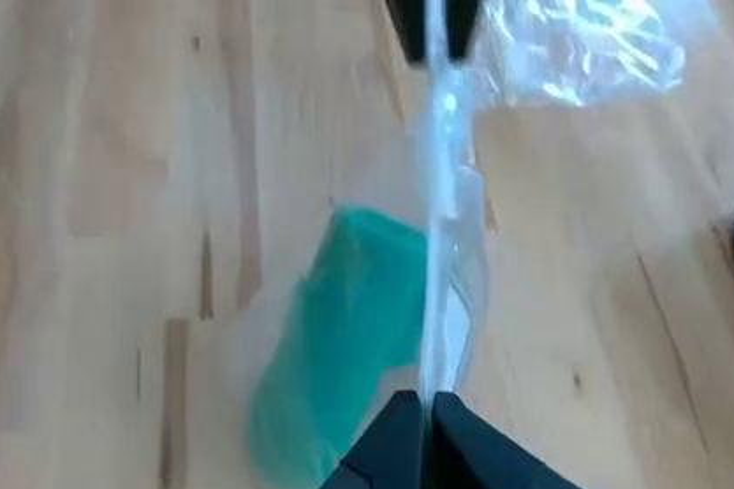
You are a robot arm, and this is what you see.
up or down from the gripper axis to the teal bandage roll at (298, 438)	down
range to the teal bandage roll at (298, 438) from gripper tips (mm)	134
